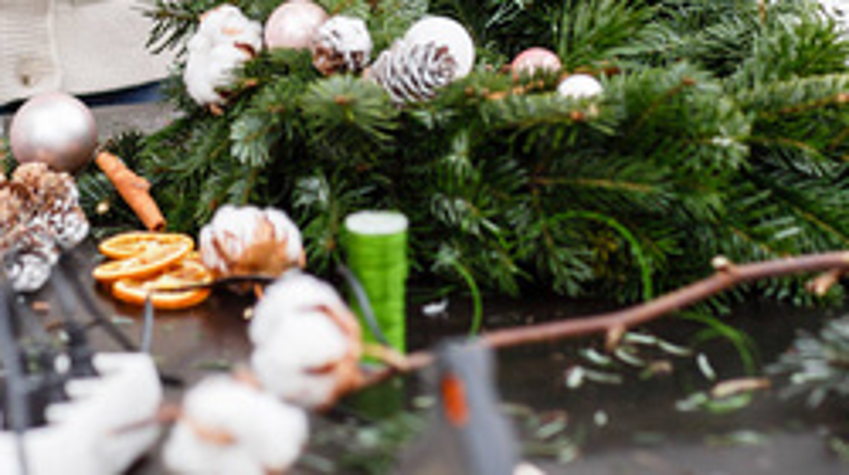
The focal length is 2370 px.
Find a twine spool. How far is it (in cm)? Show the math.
Pixel: (382, 269)
Edges: (371, 212), (399, 351)
Size in the image = √((399 − 371)² + (351 − 212)²) = 142 px
True size ≈ 6.3 cm
Distance = focal length × true size ÷ size in the image = 2370 × 6.3 ÷ 142 = 105.1 cm
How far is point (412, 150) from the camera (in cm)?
115.8
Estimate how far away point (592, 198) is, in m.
1.13
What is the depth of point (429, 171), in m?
1.15
